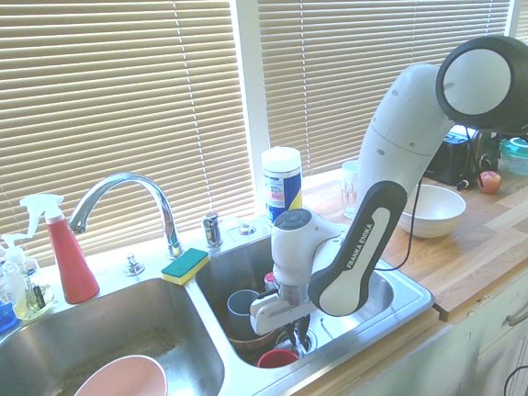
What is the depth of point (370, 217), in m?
0.499
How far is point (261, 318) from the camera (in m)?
0.713
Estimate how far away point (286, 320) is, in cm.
75.2
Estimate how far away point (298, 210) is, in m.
0.688
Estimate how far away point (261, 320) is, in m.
0.715
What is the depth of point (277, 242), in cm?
65.9
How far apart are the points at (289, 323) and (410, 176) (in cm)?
44.5
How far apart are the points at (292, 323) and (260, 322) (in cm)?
9.4
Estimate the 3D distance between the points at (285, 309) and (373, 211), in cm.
35.4
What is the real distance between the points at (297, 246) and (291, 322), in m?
0.224
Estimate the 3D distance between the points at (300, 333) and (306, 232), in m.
0.299
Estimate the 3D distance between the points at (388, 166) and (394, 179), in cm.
2.1
